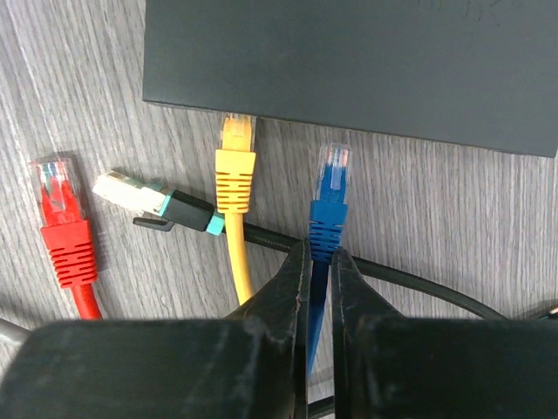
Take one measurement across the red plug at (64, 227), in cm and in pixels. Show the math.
Physical span ≈ 4.9 cm
Opposite edges: (55, 160), (76, 304)
Apparent span = √((76 − 55)² + (304 − 160)²) = 146 px
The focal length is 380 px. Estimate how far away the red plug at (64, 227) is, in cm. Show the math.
Depth = focal length × physical span / apparent span = 380 × 4.9 / 146 = 12.8 cm
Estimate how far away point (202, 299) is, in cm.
15.2
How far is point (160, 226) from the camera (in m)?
0.139
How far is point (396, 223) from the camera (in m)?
0.171
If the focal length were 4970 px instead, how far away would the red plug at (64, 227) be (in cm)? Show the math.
Depth = focal length × physical span / apparent span = 4970 × 4.9 / 146 = 166.8 cm
